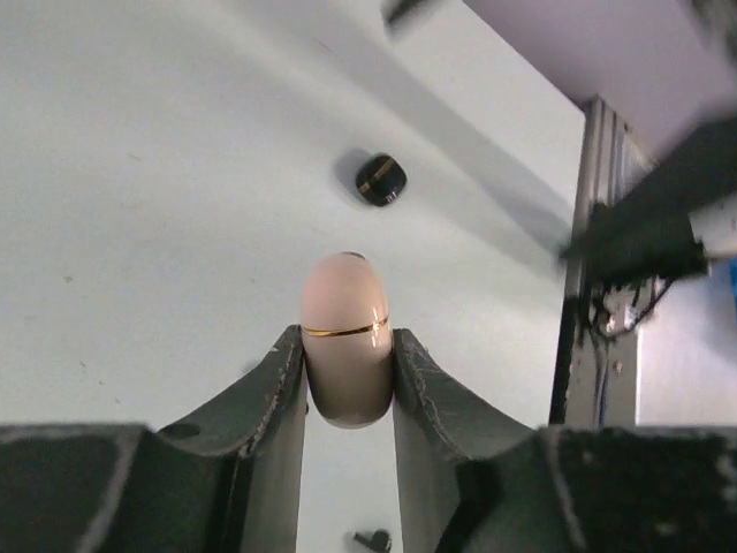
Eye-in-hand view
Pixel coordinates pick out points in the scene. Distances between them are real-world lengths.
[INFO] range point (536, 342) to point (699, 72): 49.8 cm
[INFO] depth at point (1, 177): 31.6 cm
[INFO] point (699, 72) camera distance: 71.5 cm
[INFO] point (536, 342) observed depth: 54.8 cm
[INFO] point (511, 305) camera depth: 54.6 cm
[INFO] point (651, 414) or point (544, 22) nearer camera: Point (651, 414)
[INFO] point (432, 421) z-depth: 8.0 cm
